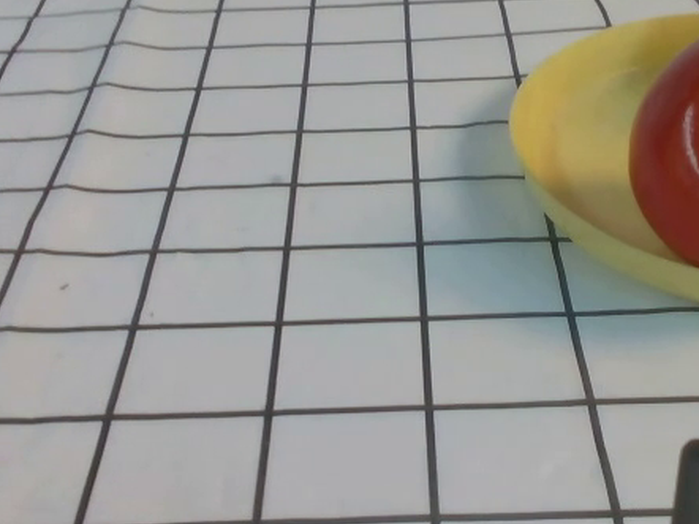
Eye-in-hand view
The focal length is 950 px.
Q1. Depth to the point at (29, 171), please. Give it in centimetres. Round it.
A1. Approximately 39 cm

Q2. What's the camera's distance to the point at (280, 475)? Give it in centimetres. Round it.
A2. Approximately 26 cm

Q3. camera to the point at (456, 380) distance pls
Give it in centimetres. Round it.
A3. Approximately 28 cm

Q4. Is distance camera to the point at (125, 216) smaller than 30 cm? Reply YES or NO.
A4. NO

